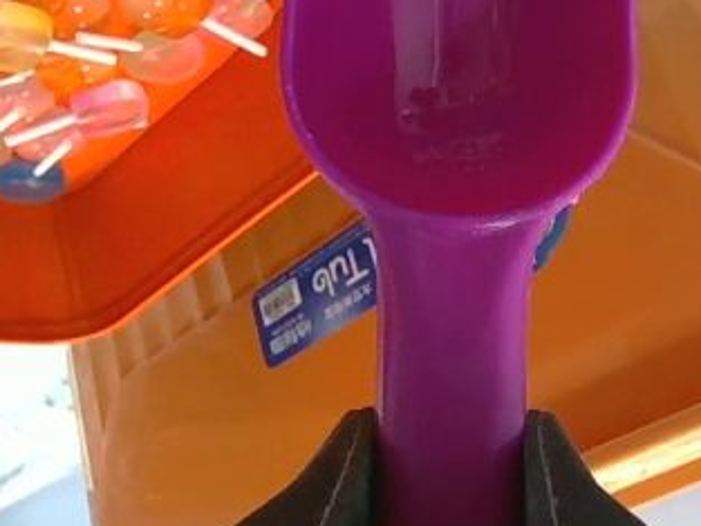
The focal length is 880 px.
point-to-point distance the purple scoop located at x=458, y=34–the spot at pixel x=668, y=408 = 11 cm.
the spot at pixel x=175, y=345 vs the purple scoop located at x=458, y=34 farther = The spot at pixel x=175, y=345.
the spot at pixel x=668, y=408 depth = 20 cm.
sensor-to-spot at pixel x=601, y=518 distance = 9 cm.
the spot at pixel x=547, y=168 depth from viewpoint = 12 cm.
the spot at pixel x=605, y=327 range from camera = 21 cm.
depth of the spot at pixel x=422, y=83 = 13 cm.
